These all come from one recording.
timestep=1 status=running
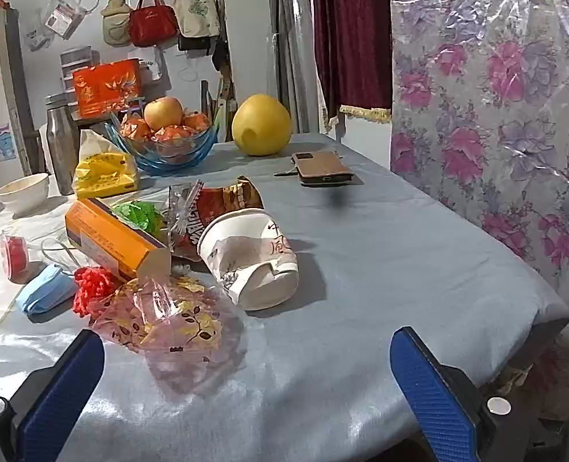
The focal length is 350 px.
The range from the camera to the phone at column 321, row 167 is 0.587 m.
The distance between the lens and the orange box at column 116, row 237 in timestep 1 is 0.283 m.
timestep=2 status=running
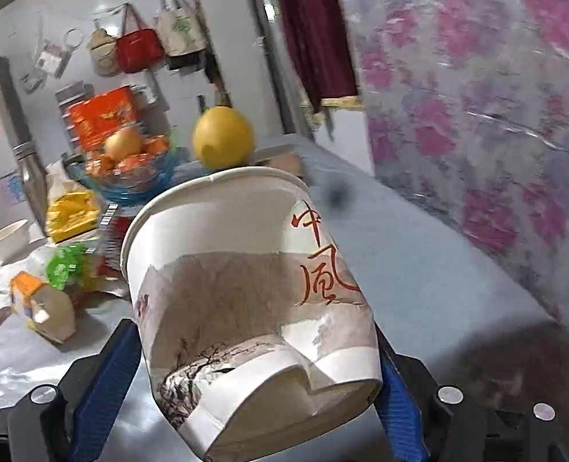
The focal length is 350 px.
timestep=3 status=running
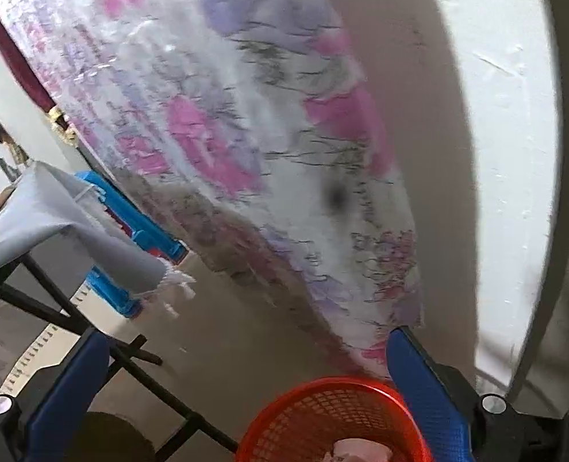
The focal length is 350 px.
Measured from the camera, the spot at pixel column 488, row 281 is 0.260 m away.
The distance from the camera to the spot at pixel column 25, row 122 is 1.905 m.
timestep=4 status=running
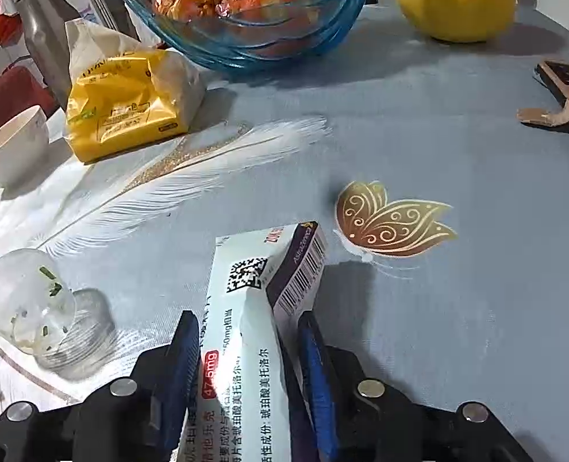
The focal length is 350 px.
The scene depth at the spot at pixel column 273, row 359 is 0.089 m.
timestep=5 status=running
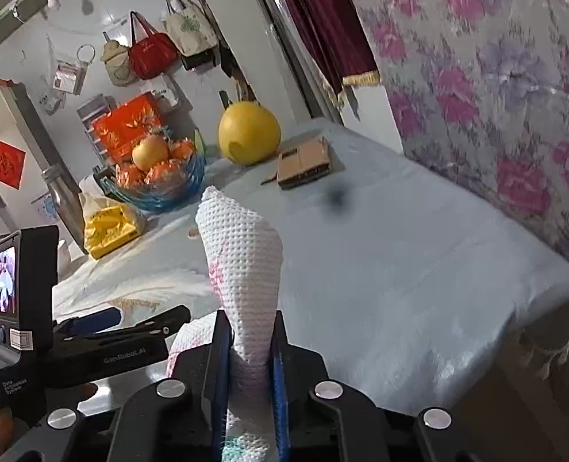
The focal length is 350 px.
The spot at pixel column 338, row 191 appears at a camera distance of 0.447 m.
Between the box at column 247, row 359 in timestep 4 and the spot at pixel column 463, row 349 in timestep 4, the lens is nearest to the box at column 247, row 359 in timestep 4.
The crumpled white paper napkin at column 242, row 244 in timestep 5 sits 0.110 m from the camera.
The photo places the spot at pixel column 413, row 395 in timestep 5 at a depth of 0.174 m.
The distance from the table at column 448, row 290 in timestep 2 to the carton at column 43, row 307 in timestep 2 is 0.345 m.
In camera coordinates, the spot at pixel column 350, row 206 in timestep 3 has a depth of 0.183 m.
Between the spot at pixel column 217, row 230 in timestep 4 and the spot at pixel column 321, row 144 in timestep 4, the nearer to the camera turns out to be the spot at pixel column 217, row 230 in timestep 4.
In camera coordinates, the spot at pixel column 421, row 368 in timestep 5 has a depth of 0.181 m.
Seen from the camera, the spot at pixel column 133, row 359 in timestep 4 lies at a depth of 0.146 m.
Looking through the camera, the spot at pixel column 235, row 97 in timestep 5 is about 2.509 m away.
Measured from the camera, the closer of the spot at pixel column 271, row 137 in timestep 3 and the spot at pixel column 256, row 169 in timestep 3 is the spot at pixel column 271, row 137 in timestep 3.
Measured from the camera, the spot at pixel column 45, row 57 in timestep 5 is 2.079 m away.
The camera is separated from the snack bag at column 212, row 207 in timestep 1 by 0.347 m.
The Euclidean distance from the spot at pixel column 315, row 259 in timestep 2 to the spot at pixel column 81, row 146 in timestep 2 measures 2.433 m.
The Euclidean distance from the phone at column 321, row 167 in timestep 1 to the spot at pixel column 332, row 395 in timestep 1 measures 0.428 m.
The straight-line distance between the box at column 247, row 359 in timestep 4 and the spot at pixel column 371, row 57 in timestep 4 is 0.297 m.
